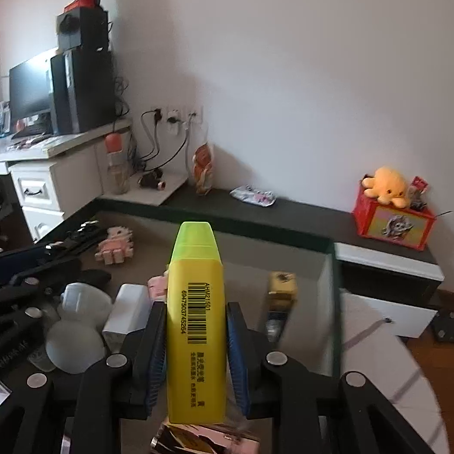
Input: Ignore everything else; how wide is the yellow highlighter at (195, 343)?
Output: 2.4 centimetres
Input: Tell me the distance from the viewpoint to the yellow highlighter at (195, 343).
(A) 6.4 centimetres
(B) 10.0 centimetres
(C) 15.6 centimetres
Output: (B) 10.0 centimetres
